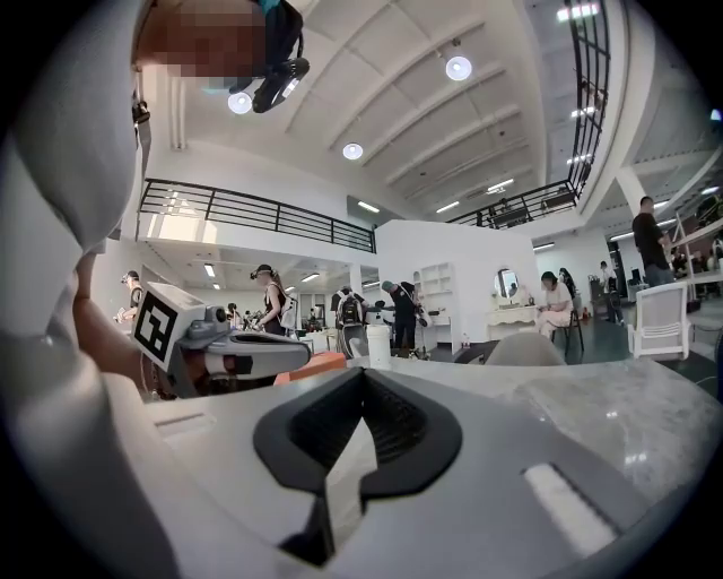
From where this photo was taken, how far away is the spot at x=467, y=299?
3.186 m
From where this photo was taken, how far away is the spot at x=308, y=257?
3.870 m
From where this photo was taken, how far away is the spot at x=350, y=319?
2.264 m
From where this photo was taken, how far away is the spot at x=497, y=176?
5.417 m
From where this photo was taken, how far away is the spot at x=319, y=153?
4.520 m
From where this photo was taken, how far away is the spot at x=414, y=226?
4.237 m
